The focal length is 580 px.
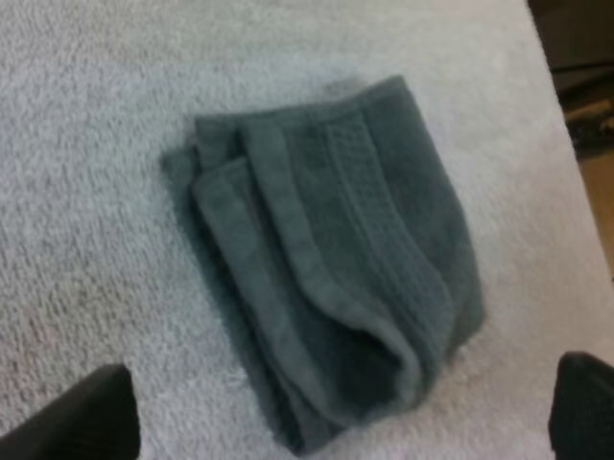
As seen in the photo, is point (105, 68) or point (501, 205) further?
point (501, 205)

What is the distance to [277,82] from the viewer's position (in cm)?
27.8

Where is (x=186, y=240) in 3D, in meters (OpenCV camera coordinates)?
(-0.052, 0.000, 0.226)

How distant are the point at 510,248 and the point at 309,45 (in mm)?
190

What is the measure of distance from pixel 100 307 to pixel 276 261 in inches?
2.98

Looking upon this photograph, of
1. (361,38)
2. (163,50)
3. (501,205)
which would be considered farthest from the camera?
(501,205)

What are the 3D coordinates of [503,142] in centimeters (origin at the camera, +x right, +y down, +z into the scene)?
(12.8, -6.9, 41.1)

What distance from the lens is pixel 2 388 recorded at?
17.4cm

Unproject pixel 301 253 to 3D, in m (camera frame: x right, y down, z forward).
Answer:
(-0.008, 0.006, 0.252)

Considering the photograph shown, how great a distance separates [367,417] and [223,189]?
0.12 metres

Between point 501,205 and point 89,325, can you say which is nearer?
point 89,325

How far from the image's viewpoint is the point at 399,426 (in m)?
0.28

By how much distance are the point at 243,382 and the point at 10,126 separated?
0.403 ft

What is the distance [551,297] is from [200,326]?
278 mm

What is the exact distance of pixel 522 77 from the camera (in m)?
0.45

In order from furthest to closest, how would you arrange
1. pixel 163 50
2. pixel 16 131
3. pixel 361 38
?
pixel 361 38, pixel 163 50, pixel 16 131

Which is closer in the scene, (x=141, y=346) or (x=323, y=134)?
(x=141, y=346)

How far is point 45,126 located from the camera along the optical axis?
0.657 feet

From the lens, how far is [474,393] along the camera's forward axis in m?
0.33

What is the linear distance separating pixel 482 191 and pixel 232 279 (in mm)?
206

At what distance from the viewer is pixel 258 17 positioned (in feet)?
0.92

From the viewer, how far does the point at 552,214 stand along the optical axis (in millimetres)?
438

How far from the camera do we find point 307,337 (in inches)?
9.79
